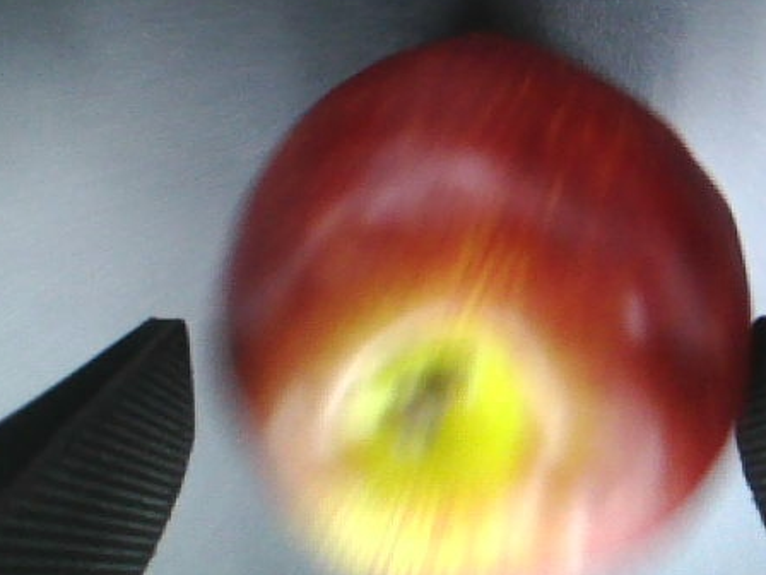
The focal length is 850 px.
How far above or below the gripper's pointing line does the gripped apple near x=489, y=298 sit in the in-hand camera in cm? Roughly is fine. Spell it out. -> Up by three centimetres.
